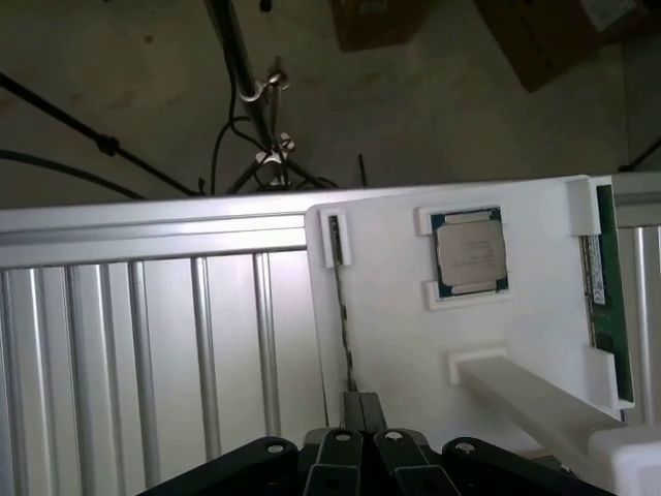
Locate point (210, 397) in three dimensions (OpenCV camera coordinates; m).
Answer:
(-0.077, 0.093, 0.261)

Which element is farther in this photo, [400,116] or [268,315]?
[400,116]

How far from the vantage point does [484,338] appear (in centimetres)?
26.2

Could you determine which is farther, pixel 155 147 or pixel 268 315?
pixel 155 147

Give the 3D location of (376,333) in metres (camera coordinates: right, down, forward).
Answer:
(0.030, 0.051, 0.258)

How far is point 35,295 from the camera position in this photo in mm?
251

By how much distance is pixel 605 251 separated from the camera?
0.25m

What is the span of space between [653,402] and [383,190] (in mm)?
241

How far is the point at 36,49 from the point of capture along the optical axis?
1.05 meters

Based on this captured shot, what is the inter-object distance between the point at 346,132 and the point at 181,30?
52.0cm

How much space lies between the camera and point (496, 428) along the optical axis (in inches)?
10.36

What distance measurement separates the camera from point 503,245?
0.827ft

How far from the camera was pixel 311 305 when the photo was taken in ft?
0.87

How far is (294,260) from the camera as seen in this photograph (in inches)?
10.41

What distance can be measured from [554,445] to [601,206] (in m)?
0.16

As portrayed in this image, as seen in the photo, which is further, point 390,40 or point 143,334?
point 390,40

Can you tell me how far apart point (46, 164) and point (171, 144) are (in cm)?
72.3

